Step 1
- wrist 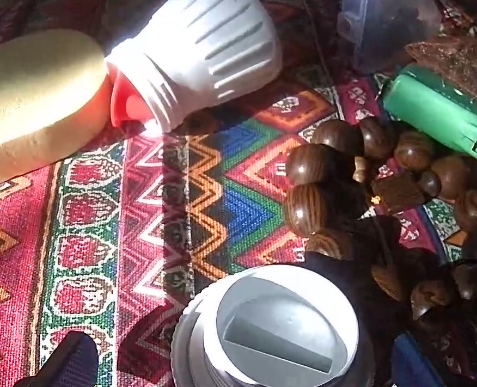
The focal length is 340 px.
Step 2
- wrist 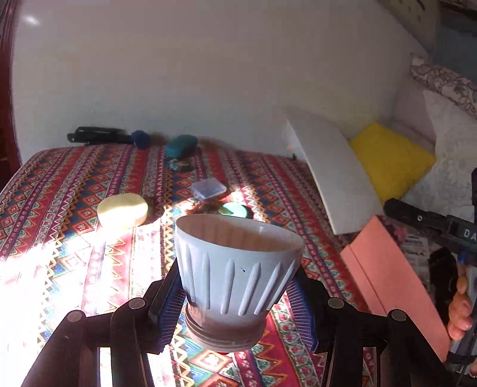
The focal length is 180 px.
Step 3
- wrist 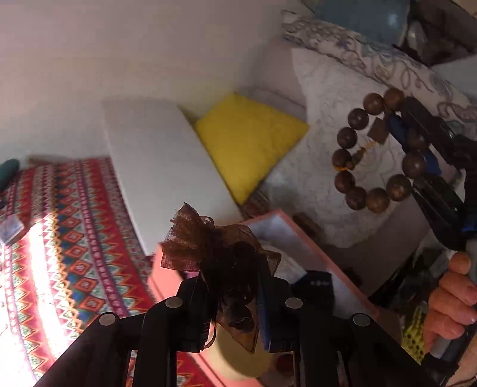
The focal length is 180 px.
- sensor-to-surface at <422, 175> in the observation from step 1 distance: 6 in
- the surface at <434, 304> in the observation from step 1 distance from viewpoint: 4 in
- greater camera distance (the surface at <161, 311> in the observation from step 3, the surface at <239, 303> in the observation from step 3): the surface at <239, 303> in the observation from step 3
